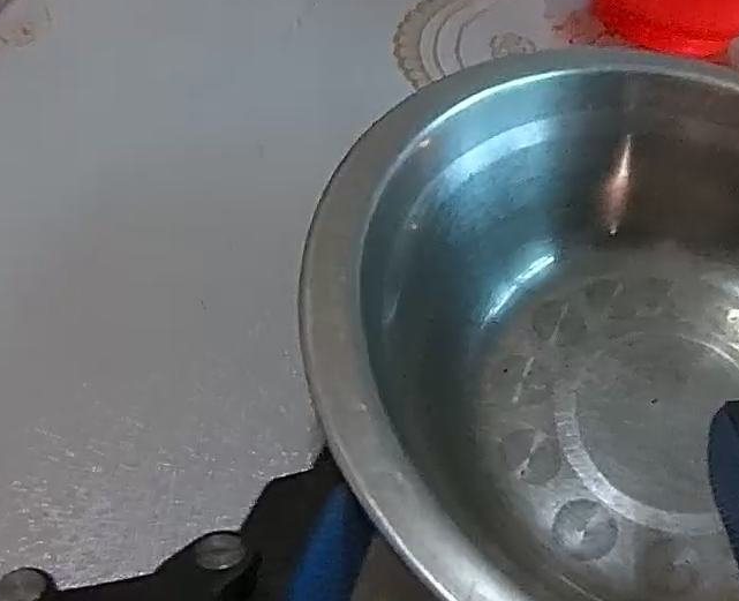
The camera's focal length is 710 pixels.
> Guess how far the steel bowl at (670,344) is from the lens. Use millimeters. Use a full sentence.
The steel bowl at (670,344) appears at a camera distance of 176 mm.
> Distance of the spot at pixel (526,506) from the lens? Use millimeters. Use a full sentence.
From the viewpoint of this photo, the spot at pixel (526,506) is 153 mm away.
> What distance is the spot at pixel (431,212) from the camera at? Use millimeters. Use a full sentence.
In camera coordinates, the spot at pixel (431,212) has a depth of 158 mm.
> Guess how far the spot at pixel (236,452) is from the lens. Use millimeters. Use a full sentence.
The spot at pixel (236,452) lies at roughly 166 mm from the camera.
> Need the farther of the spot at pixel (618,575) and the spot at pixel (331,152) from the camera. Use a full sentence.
For the spot at pixel (618,575) versus the spot at pixel (331,152), the deeper object is the spot at pixel (331,152).
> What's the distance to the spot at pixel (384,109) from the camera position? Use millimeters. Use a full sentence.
The estimated depth of the spot at pixel (384,109) from the camera is 244 mm.
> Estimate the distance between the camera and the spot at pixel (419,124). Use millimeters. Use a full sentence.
The picture puts the spot at pixel (419,124) at a depth of 154 mm.
